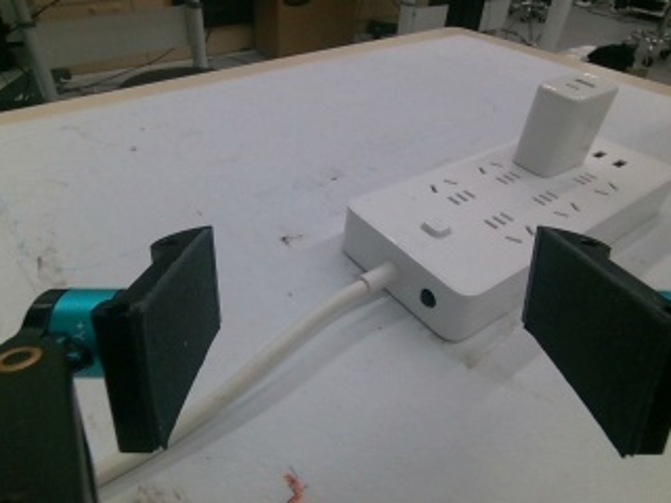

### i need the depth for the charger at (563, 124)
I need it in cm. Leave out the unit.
25.8

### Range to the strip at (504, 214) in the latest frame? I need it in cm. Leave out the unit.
24.0

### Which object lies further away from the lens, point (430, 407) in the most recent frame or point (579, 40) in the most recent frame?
point (579, 40) in the most recent frame

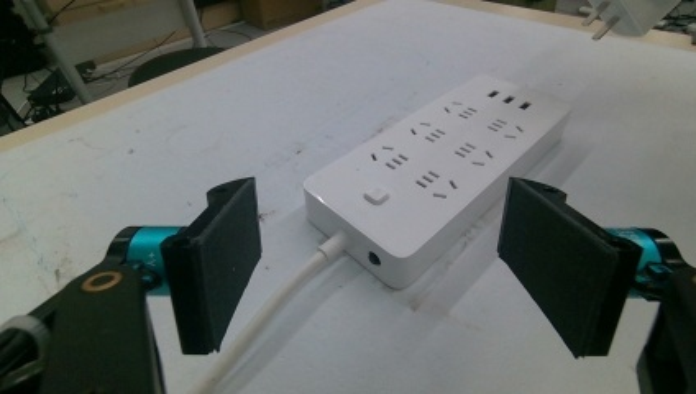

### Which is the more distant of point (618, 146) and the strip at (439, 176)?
point (618, 146)

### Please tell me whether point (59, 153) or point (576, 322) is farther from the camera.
point (59, 153)

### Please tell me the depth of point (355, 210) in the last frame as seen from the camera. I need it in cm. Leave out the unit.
20.5

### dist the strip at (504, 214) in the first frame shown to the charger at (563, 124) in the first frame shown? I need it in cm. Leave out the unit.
6.9

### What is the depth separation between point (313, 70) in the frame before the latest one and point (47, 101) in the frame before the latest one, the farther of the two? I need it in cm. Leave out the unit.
107.7

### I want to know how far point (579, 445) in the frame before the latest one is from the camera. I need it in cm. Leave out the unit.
16.9

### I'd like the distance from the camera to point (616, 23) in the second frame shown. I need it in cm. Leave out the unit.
21.6

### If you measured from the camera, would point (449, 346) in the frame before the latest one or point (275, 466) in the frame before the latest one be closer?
point (275, 466) in the frame before the latest one

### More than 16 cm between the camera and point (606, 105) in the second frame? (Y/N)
Y.

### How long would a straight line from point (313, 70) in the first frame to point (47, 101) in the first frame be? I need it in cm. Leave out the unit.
150.2

